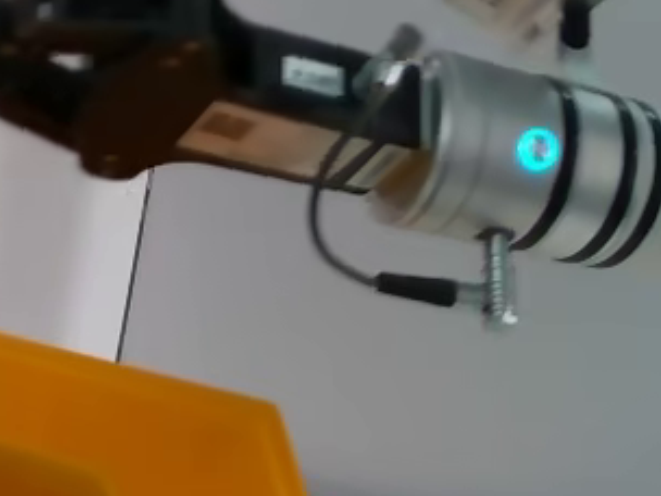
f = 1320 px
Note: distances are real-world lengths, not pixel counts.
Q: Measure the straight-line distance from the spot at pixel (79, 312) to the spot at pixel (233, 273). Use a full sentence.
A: The direct distance between the spot at pixel (79, 312) and the spot at pixel (233, 273) works out to 0.101 m.
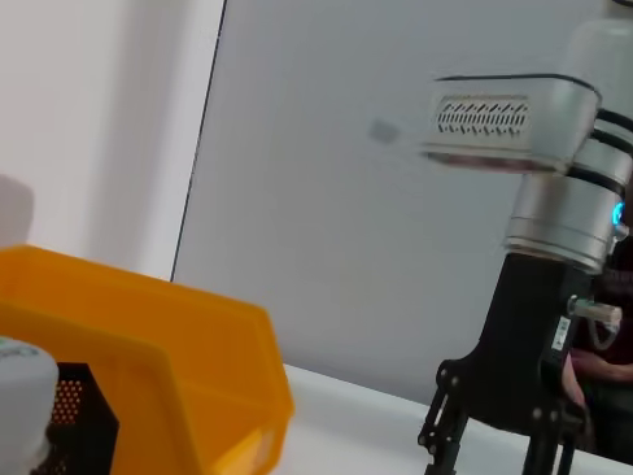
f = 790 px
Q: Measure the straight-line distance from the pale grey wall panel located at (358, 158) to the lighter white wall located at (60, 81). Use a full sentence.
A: The direct distance between the pale grey wall panel located at (358, 158) and the lighter white wall located at (60, 81) works out to 0.322 m.
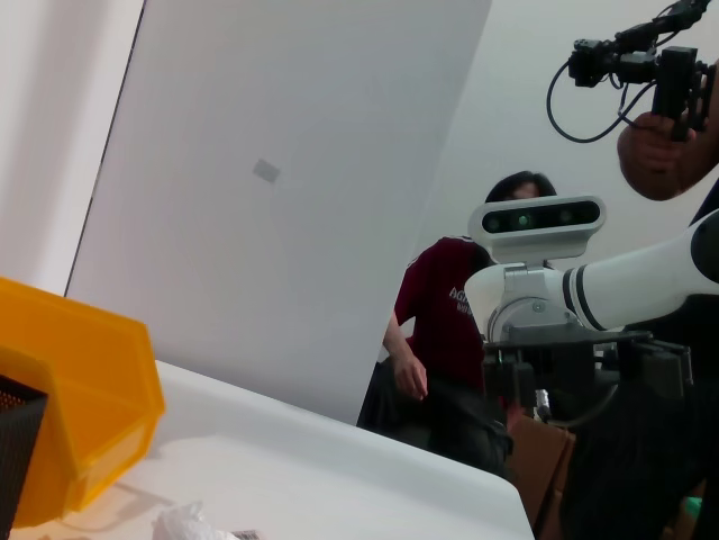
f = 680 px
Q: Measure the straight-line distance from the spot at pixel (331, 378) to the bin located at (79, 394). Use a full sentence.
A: The direct distance between the spot at pixel (331, 378) and the bin located at (79, 394) works out to 0.399 m.
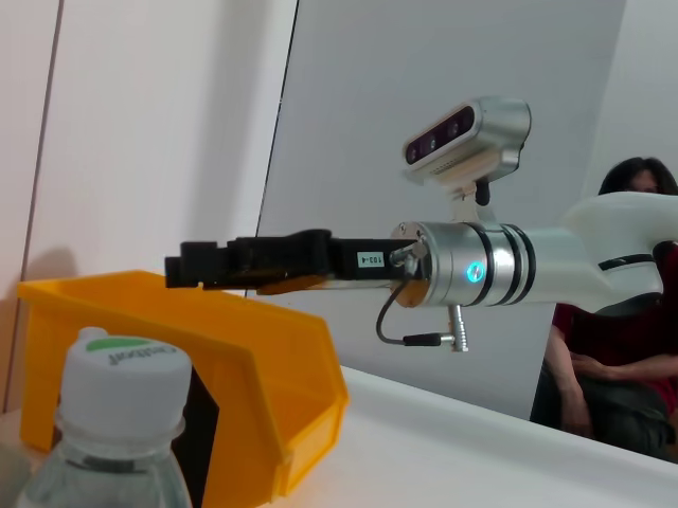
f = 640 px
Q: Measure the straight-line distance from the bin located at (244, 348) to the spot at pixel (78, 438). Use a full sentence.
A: The direct distance between the bin located at (244, 348) and the spot at pixel (78, 438) works out to 0.232 m.
